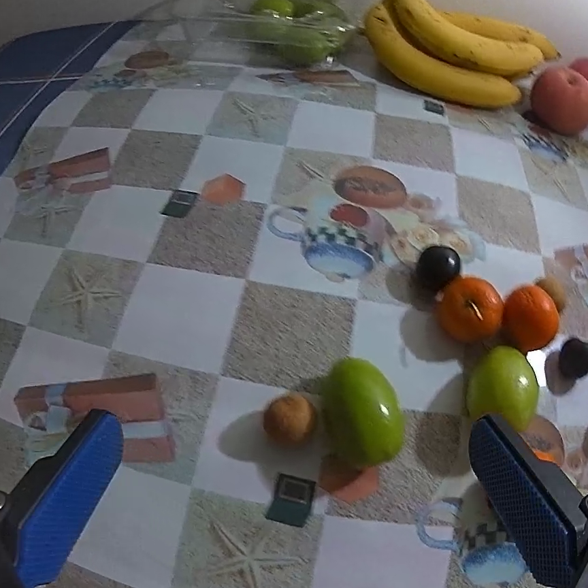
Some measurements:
Input: With x growing to the right, is centre_x minus the small brown kiwi-like fruit at (551, 285)'s x less than zero?
Output: yes
Input: In a left-right flipped copy of this picture, which side would the small brown kiwi-like fruit at (551, 285) be on relative to the green fruit at (362, 414), right or left?
Output: left
Input: Which of the small brown kiwi-like fruit at (551, 285) or the green fruit at (362, 414) leaves more empty space between itself and the bottom of the image?
Output: the small brown kiwi-like fruit
